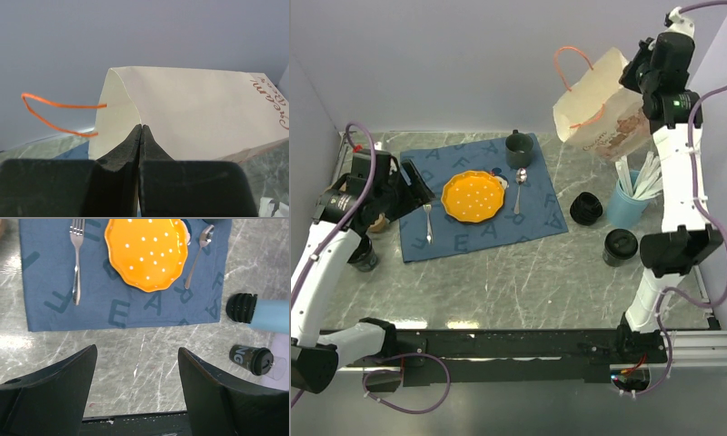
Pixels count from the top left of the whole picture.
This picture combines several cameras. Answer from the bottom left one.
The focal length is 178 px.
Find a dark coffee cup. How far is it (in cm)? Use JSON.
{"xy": [250, 359], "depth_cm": 52.1}
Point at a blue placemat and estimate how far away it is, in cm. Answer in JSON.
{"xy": [136, 309], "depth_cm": 40.7}
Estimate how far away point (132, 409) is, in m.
0.459
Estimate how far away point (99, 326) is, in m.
0.376
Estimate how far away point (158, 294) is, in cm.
42.7
